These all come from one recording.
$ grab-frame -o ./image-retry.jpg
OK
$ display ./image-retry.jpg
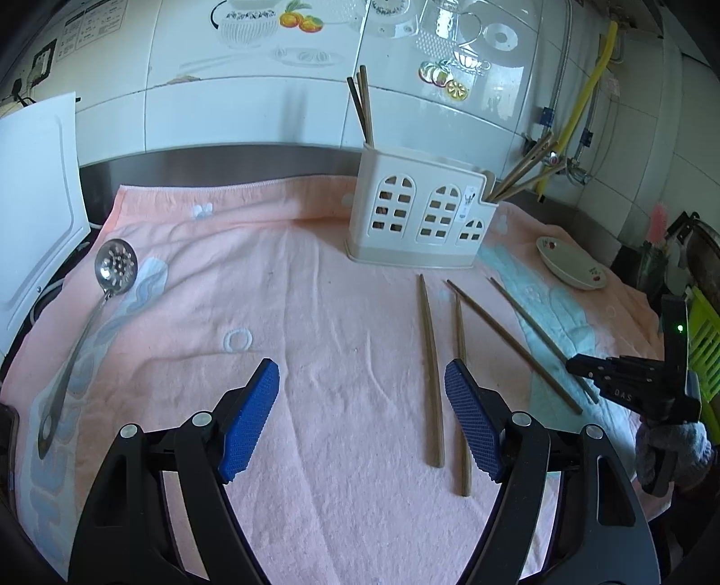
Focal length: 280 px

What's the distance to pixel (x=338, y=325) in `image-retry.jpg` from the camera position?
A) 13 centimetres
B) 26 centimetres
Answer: B
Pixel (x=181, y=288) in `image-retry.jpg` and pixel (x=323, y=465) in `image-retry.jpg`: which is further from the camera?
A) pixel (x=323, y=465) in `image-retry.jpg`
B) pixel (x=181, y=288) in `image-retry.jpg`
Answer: B
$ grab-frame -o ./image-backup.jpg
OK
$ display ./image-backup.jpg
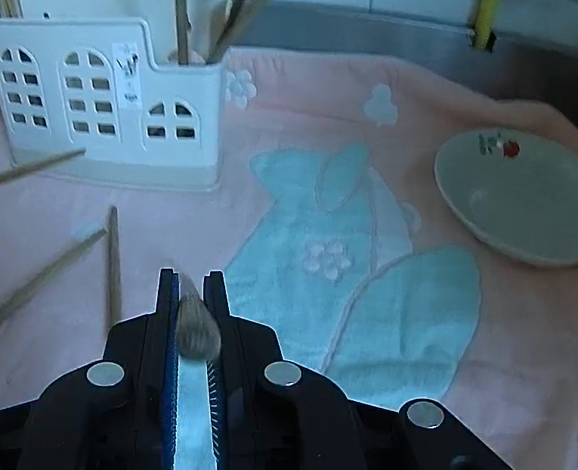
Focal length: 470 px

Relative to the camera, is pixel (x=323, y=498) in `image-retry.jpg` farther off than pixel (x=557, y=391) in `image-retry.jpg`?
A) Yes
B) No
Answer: B
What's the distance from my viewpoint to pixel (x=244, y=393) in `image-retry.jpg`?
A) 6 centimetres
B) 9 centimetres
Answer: B
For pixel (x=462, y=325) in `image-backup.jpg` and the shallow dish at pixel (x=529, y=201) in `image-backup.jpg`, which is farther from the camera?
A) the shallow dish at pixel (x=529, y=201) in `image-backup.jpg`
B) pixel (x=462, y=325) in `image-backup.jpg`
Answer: A
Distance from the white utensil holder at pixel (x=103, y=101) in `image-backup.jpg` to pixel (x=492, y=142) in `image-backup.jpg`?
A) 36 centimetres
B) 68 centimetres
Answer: A
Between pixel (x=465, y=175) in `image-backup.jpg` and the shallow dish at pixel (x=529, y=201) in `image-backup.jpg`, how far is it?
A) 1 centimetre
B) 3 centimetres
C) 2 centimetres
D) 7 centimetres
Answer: D
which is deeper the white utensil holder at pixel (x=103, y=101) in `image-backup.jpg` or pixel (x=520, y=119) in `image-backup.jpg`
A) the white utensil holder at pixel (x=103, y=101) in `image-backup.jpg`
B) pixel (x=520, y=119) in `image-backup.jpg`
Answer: B
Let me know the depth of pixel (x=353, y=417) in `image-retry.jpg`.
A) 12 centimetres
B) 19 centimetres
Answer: B
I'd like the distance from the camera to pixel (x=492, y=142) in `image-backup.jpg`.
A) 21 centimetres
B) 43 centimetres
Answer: B
